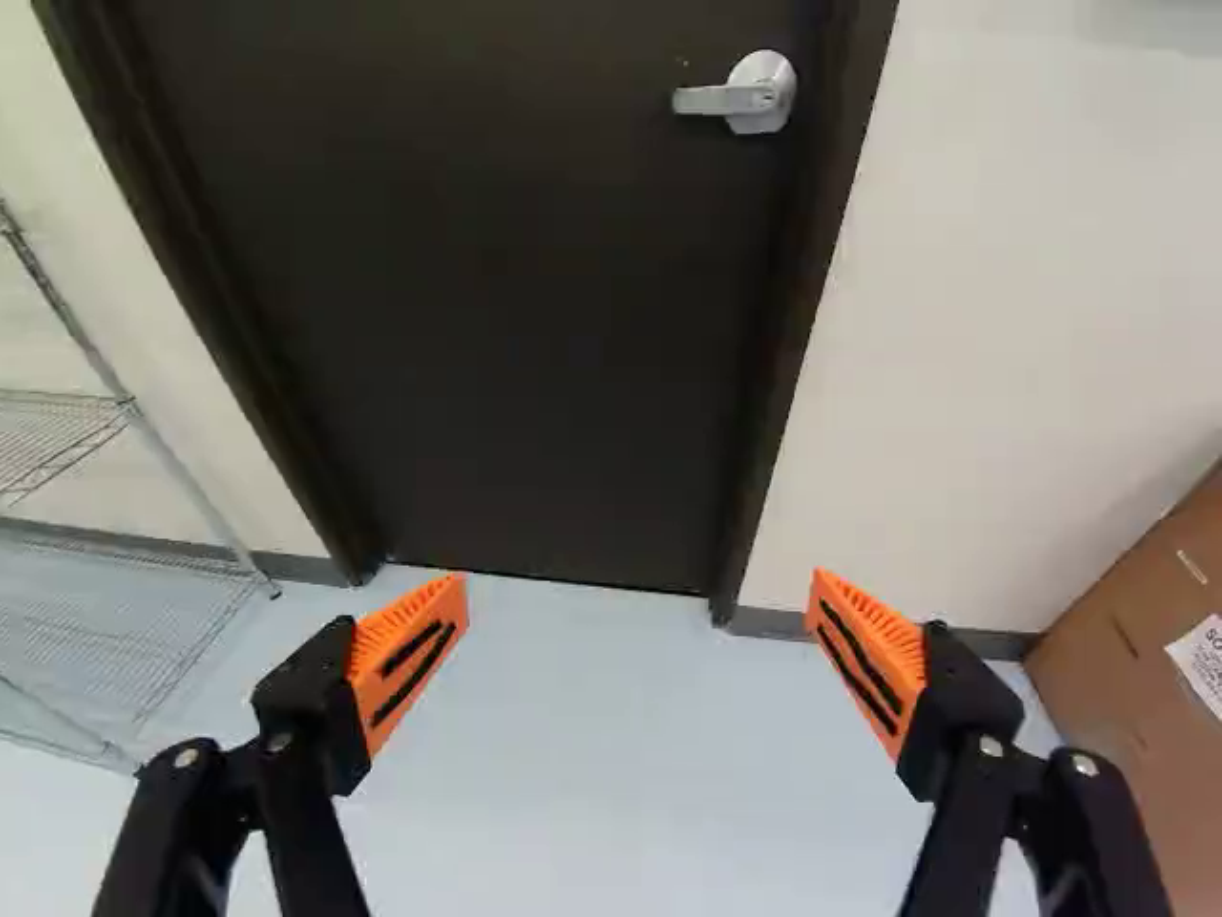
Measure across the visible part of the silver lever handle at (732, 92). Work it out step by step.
Real span ≈ 14.3 cm
Edge pixels: (674, 92), (797, 92)
Span in the image = 797 − 674 = 123 px
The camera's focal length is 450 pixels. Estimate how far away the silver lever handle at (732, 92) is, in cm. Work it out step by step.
Distance from the camera = focal length × real span / span in the image = 450 × 14.3 / 123 = 52.3 cm
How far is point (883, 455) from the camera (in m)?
0.76
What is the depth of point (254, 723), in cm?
89.2
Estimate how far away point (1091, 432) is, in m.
0.69
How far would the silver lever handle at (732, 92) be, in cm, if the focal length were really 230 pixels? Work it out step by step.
Distance from the camera = focal length × real span / span in the image = 230 × 14.3 / 123 = 26.7 cm
